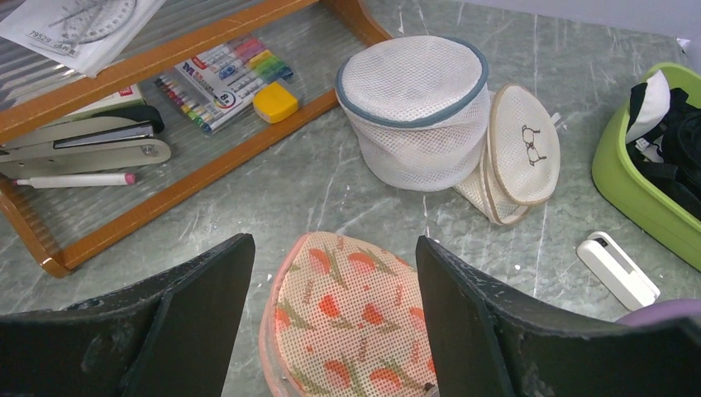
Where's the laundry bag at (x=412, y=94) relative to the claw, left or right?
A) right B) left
A
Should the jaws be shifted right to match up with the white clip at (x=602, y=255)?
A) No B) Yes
B
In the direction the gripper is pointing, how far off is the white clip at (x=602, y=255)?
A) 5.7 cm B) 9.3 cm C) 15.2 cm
C
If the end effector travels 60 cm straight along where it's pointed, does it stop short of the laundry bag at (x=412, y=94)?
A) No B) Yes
A
